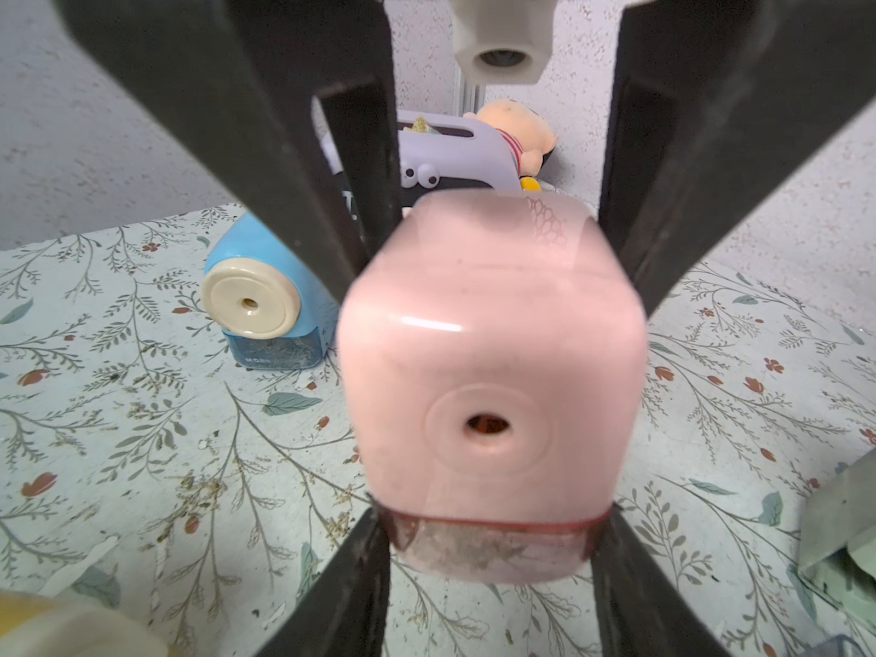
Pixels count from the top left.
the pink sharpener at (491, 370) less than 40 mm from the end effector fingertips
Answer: nope
